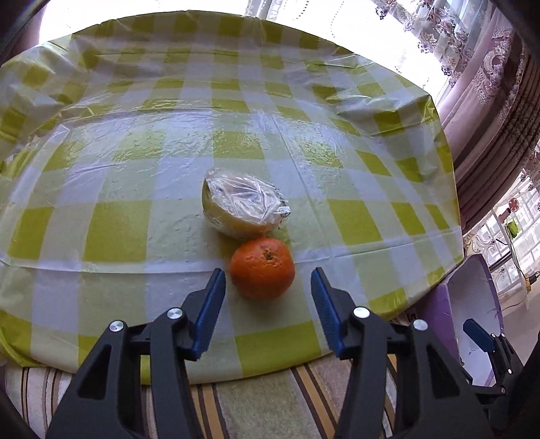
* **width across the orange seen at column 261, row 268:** 38 millimetres.
